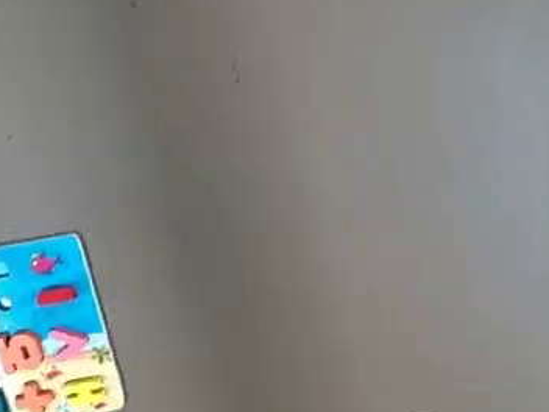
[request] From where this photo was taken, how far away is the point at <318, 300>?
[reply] about 55.1 cm
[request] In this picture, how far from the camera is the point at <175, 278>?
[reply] about 54.0 cm
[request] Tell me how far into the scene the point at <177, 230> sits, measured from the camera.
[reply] about 52.7 cm
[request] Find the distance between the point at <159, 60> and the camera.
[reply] about 48.7 cm
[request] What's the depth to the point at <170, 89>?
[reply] about 49.4 cm
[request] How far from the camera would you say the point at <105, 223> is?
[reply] about 52.3 cm
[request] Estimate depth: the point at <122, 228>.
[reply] about 52.5 cm
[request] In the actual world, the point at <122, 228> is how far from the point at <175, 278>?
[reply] about 6.5 cm
